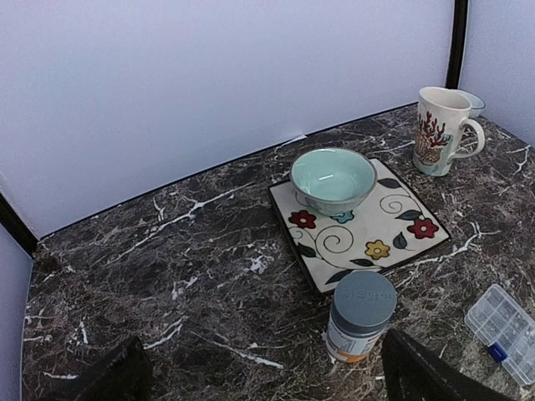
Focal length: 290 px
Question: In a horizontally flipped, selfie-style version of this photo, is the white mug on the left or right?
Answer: Left.

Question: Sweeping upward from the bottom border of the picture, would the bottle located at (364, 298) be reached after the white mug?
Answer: No.

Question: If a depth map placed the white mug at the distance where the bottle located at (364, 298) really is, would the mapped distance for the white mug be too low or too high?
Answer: Too low.

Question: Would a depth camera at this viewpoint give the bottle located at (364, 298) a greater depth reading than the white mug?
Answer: No.

